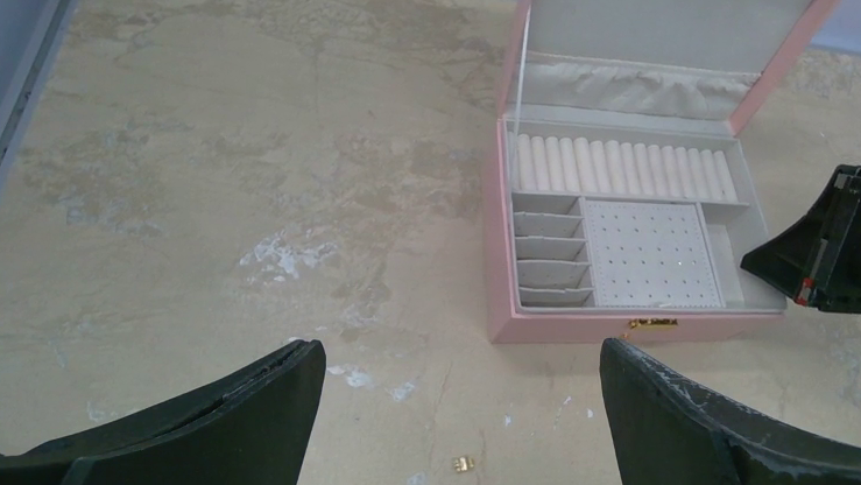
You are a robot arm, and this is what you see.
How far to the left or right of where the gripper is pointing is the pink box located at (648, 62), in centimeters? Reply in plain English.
I need to move sideways to line up with the pink box located at (648, 62), and the move is 13.9 cm to the right.
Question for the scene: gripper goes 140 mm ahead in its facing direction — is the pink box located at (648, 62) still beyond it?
Yes
